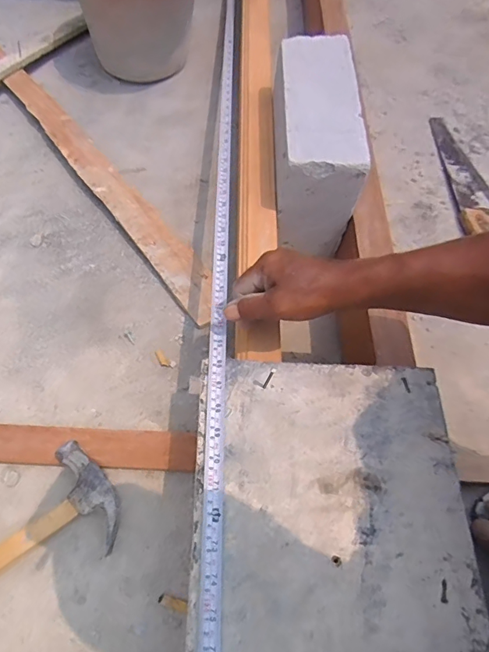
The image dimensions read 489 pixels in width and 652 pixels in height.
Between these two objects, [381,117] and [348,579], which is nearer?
[348,579]

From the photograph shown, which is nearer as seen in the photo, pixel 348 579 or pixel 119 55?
pixel 348 579

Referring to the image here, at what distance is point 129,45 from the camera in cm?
93.0

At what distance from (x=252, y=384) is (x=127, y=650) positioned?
1.013 feet

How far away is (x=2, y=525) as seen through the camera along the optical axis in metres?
0.472

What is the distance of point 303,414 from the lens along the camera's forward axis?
1.446 ft

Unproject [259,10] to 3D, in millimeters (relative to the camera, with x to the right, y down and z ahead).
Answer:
(25, -619, 926)

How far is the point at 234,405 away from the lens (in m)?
0.437

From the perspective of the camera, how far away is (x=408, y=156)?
2.932ft

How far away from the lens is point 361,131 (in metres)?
0.583

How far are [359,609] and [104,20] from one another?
3.480 ft

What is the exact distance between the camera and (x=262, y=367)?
46.4 centimetres

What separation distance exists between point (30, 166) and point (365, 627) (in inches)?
33.47

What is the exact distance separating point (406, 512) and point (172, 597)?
0.266m

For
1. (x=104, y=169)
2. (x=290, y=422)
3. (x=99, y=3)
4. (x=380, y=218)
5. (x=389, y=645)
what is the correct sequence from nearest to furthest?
1. (x=389, y=645)
2. (x=290, y=422)
3. (x=380, y=218)
4. (x=104, y=169)
5. (x=99, y=3)

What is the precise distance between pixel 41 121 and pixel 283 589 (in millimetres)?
871

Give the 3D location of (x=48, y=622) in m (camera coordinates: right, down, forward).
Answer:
(-0.210, 0.319, 0.434)

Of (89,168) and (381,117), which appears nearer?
(89,168)

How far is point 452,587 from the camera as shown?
14.56 inches

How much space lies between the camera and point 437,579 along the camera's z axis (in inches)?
14.62

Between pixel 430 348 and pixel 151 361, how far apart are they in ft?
1.306

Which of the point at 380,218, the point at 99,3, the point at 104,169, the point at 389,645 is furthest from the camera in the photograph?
the point at 99,3

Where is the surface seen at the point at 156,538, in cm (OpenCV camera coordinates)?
(-10.3, 24.8, 48.7)
